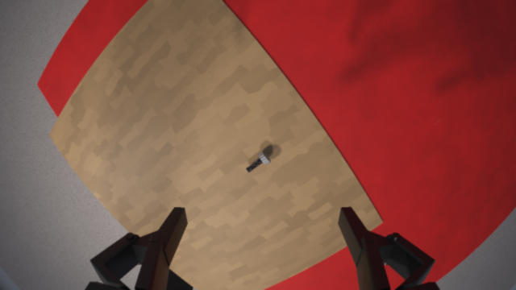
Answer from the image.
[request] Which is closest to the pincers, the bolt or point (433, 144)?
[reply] the bolt
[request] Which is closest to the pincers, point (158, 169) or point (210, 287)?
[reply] point (158, 169)
